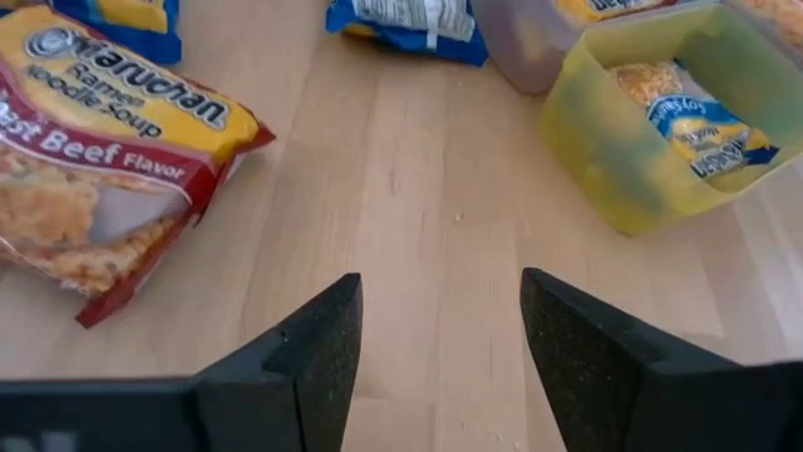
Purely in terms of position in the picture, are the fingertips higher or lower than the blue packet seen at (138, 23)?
lower

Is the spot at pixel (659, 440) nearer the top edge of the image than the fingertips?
nope

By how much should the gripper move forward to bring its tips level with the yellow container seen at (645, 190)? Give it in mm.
about 132mm

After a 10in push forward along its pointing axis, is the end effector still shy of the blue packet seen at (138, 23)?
nope

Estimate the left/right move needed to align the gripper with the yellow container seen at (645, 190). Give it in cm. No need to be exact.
right 13cm

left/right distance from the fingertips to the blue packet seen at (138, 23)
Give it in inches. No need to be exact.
left 6in

